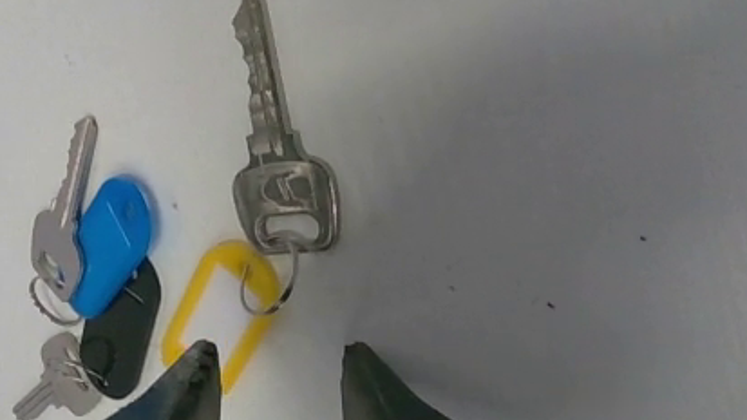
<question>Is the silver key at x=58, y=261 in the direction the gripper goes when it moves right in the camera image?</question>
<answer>No</answer>
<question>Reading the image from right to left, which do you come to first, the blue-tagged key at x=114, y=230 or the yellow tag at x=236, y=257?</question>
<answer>The yellow tag</answer>
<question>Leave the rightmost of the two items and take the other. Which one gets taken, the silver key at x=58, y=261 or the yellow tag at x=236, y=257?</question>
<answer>The silver key</answer>
